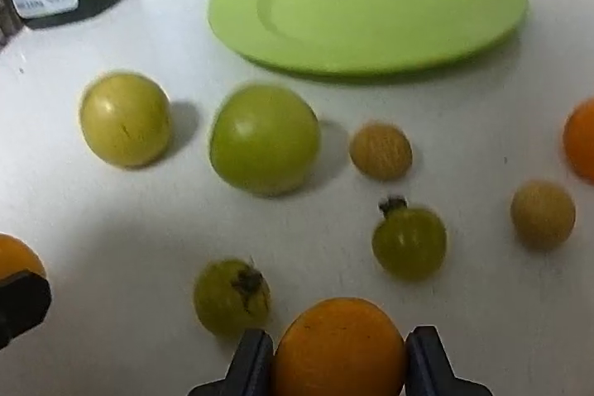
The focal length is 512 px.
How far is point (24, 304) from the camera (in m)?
0.13
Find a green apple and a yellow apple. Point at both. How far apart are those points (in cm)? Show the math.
Green apple: pixel (263, 149), depth ≈ 20.7 cm
Yellow apple: pixel (126, 130), depth ≈ 23.2 cm
Gap in the image plane ≈ 7.3 cm
Depth gap = 23.2 − 20.7 = 2.5 cm
Total distance = √(gap in the image plane² + depth gap²) = √(7.3² + 2.5²) = 7.7 cm
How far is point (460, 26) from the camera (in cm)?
30.3
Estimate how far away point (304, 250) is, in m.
0.21
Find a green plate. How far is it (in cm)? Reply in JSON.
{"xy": [369, 4], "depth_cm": 34.4}
